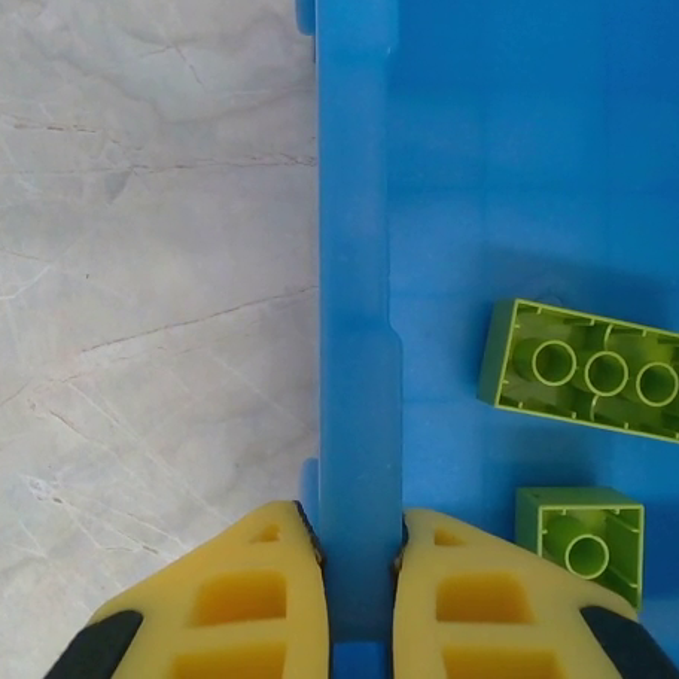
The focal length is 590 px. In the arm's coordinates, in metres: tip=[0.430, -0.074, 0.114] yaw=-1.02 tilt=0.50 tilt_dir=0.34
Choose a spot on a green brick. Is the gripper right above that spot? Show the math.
Green brick: at (566, 365)
Going straight down, the gripper lands at: (324, 445)
Error right in the image ≈ 0.069 m
Error up in the image ≈ 0.024 m
Image right, in the arm's axes = (cos(yaw), sin(yaw)) = (cos(-1.02), sin(-1.02)) = (0.523, -0.852)
Image up, in the arm's axes = (-sin(yaw), cos(yaw)) = (0.852, 0.523)
Move = error right × image right + error up × image up = 0.069 × (0.523, -0.852) + 0.024 × (0.852, 0.523) = (0.057, -0.046) m
Goal = tip + move = (0.430, -0.074) + (0.057, -0.046) = (0.487, -0.120) m
Length of the move = √(0.057² + (-0.046)²) = 0.073 m
Lined up (within 0.02 m)? 0.073 ≥ 0.02, so no
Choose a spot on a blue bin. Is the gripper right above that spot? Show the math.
Blue bin: at (599, 139)
Going straight down, the gripper lands at: (324, 445)
Error right in the image ≈ 0.089 m
Error up in the image ≈ 0.097 m
Image right, in the arm's axes = (cos(yaw), sin(yaw)) = (cos(-1.02), sin(-1.02)) = (0.523, -0.852)
Image up, in the arm's axes = (-sin(yaw), cos(yaw)) = (0.852, 0.523)
Move = error right × image right + error up × image up = 0.089 × (0.523, -0.852) + 0.097 × (0.852, 0.523) = (0.129, -0.025) m
Goal = tip + move = (0.430, -0.074) + (0.129, -0.025) = (0.559, -0.099) m
Length of the move = √(0.129² + (-0.025)²) = 0.131 m
Lined up (within 0.02 m)? 0.131 ≥ 0.02, so no
